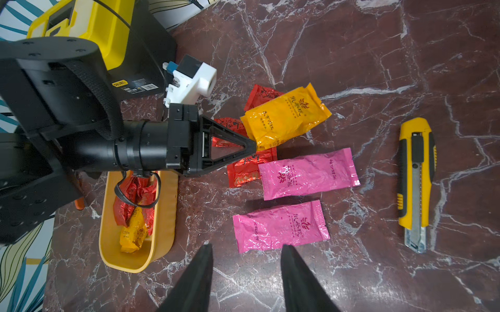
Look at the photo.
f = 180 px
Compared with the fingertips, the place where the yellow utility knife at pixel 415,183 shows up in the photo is higher.
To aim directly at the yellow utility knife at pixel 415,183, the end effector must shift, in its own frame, down.
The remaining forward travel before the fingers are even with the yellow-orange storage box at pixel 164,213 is 20 centimetres.
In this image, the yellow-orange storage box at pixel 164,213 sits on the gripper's left.
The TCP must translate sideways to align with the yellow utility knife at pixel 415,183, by 21 centimetres right.
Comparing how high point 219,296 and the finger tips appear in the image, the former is lower.
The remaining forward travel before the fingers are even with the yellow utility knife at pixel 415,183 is 12 centimetres.
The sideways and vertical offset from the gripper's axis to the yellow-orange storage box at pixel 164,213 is 17 centimetres left and 17 centimetres down.
